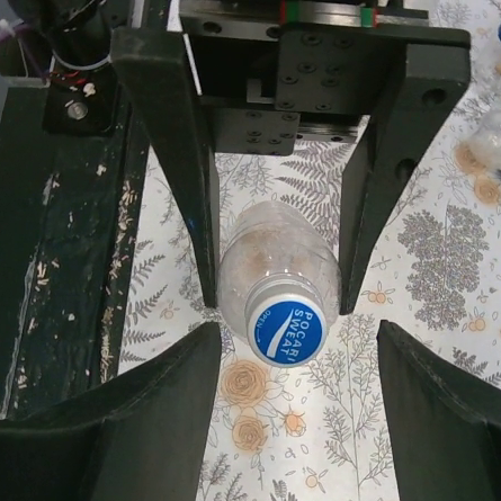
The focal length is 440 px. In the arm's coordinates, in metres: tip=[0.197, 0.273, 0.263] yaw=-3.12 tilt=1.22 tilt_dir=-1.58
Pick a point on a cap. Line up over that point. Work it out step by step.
Cap: at (286, 323)
Going straight down, the gripper lands at: (296, 338)
Gap right in the picture ≈ -0.004 m
Gap up in the picture ≈ 0.005 m
Picture right, in the arm's axes = (cos(yaw), sin(yaw)) = (cos(-3.12), sin(-3.12)) = (-1.000, -0.022)
Picture up, in the arm's axes = (-sin(yaw), cos(yaw)) = (0.022, -1.000)
Move = gap right · picture right + gap up · picture up = -0.004 · (-1.000, -0.022) + 0.005 · (0.022, -1.000) = (0.004, -0.005) m
Goal = tip + move = (0.197, 0.273) + (0.004, -0.005) = (0.201, 0.268) m
Distance to move = √(0.004² + (-0.005)²) = 0.006 m
Lined up already (within 0.02 m)? 0.006 < 0.02, so yes
